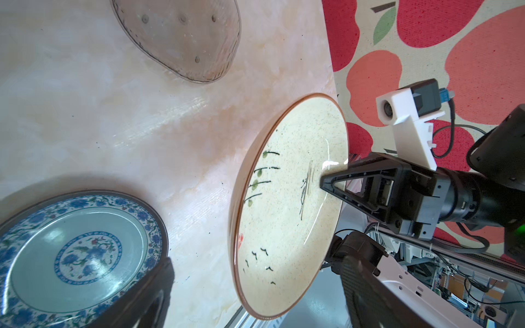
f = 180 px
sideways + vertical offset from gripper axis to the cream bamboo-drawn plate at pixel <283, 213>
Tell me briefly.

It's 28 millimeters right and 44 millimeters down.

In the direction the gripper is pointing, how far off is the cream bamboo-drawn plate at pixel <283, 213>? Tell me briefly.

86 millimeters from the fingertips.

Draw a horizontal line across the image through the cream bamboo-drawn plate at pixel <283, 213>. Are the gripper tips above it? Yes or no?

No.

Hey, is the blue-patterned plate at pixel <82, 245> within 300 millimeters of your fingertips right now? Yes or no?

yes

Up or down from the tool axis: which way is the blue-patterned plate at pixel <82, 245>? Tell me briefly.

The gripper should go down.

